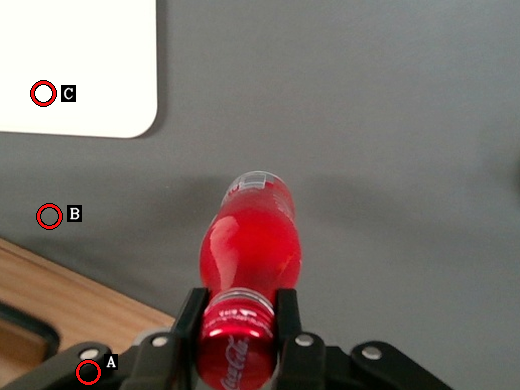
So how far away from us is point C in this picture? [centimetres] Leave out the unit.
38.9
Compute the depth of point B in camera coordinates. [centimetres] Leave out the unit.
43.1
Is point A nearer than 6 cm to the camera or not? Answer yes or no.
no
